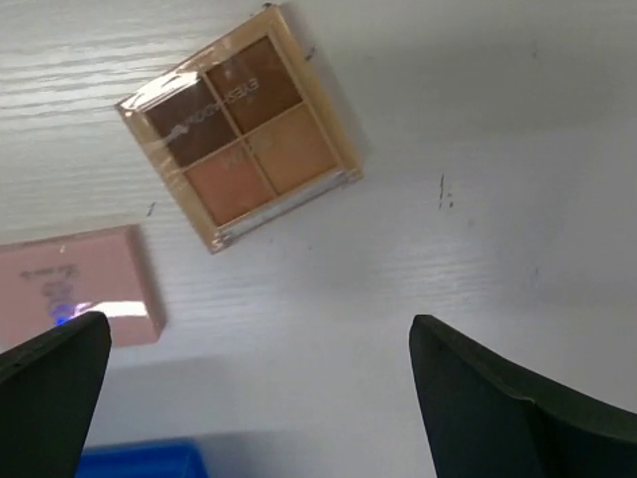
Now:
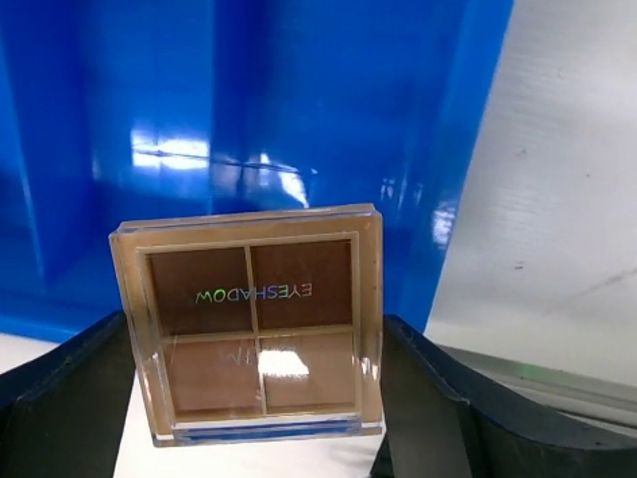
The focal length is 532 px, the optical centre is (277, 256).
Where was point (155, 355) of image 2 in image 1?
moved
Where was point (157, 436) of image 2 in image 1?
moved
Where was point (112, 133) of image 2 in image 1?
out of view
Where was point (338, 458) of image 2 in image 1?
out of view
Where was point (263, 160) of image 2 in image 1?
out of view
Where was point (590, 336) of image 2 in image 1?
out of view
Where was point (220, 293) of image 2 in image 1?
moved
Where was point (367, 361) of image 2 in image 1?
moved
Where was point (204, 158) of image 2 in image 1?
out of view
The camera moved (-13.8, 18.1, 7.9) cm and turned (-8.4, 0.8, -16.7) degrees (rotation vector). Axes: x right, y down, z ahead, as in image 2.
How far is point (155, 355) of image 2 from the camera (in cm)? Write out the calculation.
Same point in image 1: it moved, so can't triangulate
Depth ~ 14.3 cm
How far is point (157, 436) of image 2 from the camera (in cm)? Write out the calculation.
Same point in image 1: it moved, so can't triangulate
Depth ~ 15.4 cm
